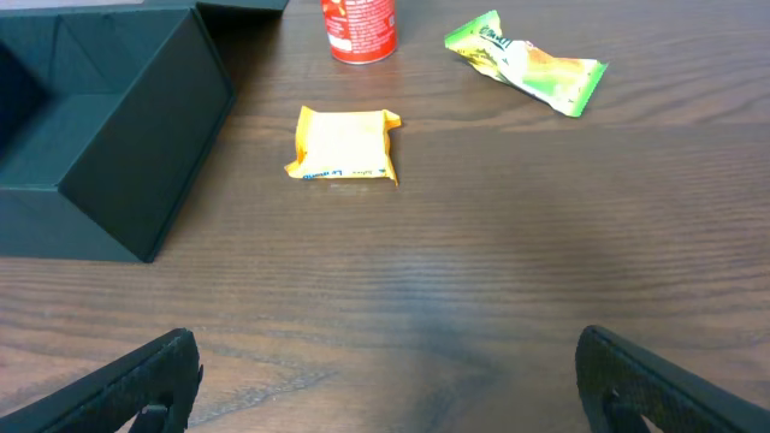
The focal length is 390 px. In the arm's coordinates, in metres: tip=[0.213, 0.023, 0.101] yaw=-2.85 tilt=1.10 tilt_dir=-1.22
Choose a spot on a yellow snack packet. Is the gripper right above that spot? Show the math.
Yellow snack packet: pixel (343, 142)
Going straight down, the gripper lands: below the image
Gap right in the image ≈ -0.037 m
Gap up in the image ≈ 0.181 m
Image right, in the arm's axes = (cos(yaw), sin(yaw)) = (cos(-2.85), sin(-2.85)) = (-0.958, -0.287)
Image up, in the arm's axes = (-sin(yaw), cos(yaw)) = (0.287, -0.958)
Move = gap right × image right + gap up × image up = -0.037 × (-0.958, -0.287) + 0.181 × (0.287, -0.958) = (0.087, -0.163) m
Goal = tip + move = (0.213, 0.023) + (0.087, -0.163) = (0.300, -0.140) m
Distance to move = √(0.087² + (-0.163)²) = 0.185 m
Lined up (within 0.02 m)? 0.185 ≥ 0.02, so no
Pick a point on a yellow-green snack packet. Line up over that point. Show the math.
Yellow-green snack packet: pixel (560, 79)
Going straight down, the gripper lands: below the image
Gap right in the image ≈ 0.128 m
Gap up in the image ≈ 0.238 m
Image right, in the arm's axes = (cos(yaw), sin(yaw)) = (cos(-2.85), sin(-2.85)) = (-0.958, -0.287)
Image up, in the arm's axes = (-sin(yaw), cos(yaw)) = (0.287, -0.958)
Move = gap right × image right + gap up × image up = 0.128 × (-0.958, -0.287) + 0.238 × (0.287, -0.958) = (-0.054, -0.265) m
Goal = tip + move = (0.213, 0.023) + (-0.054, -0.265) = (0.159, -0.242) m
Distance to move = √((-0.054)² + (-0.265)²) = 0.270 m
Lined up before moving (within 0.02 m)? 0.270 ≥ 0.02, so no
